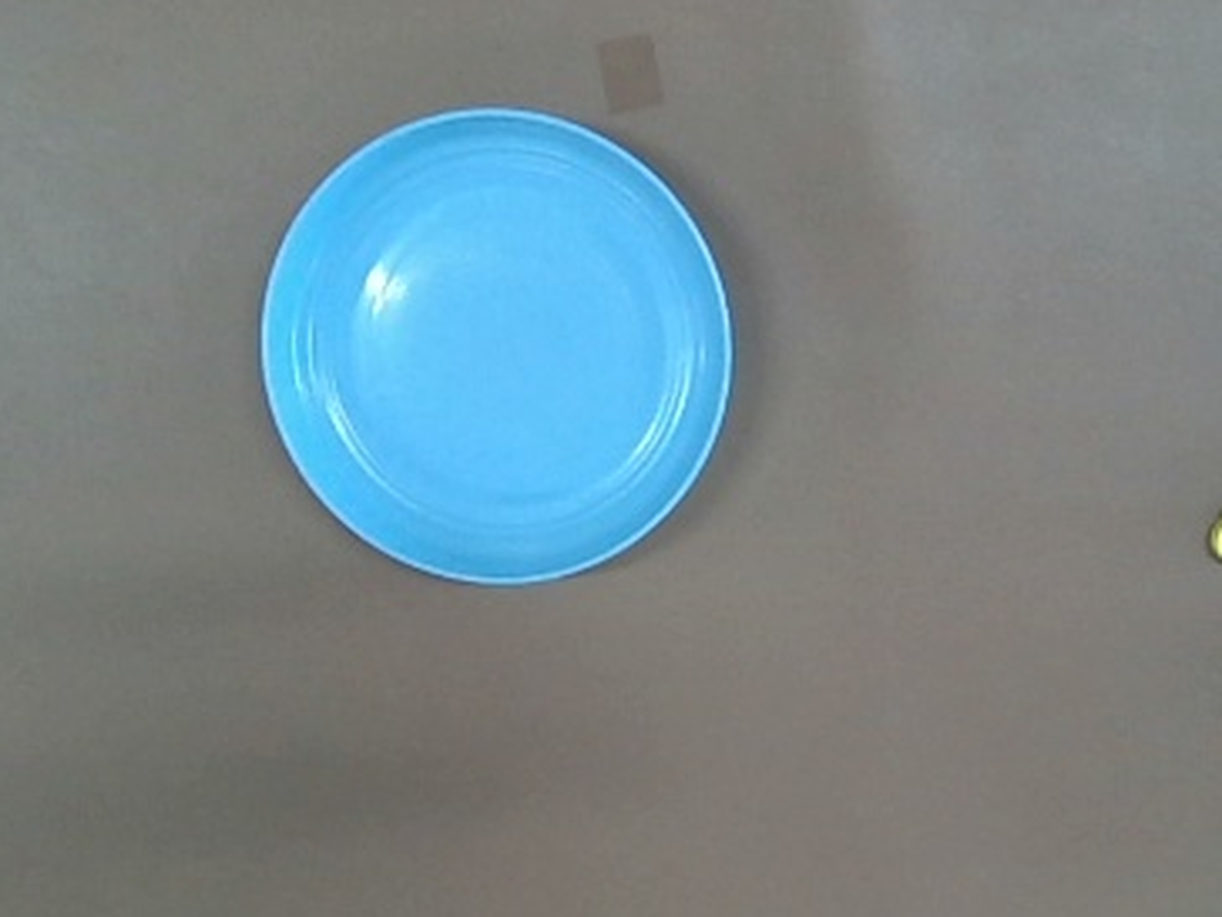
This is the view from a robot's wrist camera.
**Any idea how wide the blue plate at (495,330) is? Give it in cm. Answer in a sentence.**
Measured across, the blue plate at (495,330) comes to 19.6 centimeters.

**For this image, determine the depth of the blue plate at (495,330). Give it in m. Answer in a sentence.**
From where the picture was taken, the blue plate at (495,330) is about 0.560 meters away.

